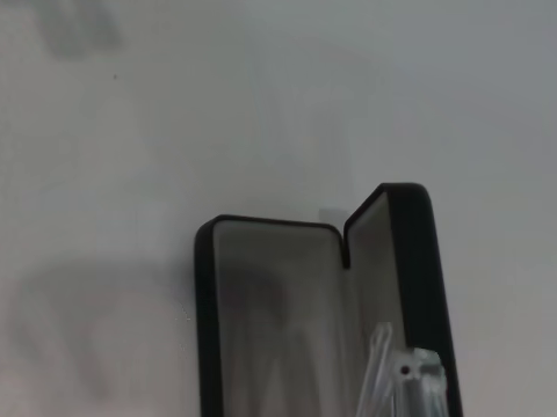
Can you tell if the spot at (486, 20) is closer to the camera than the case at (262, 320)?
no

